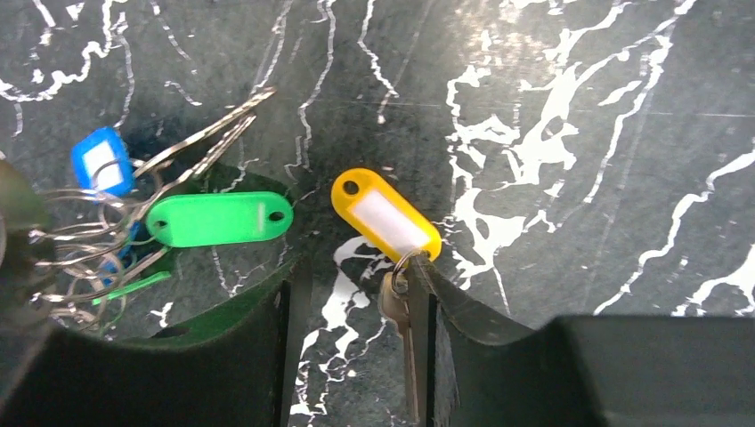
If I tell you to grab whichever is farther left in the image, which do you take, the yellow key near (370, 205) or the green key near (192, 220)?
the green key

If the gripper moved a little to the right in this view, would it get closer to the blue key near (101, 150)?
no

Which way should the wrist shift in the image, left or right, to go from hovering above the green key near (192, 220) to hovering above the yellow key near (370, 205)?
right

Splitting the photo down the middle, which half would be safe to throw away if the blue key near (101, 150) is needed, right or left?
right

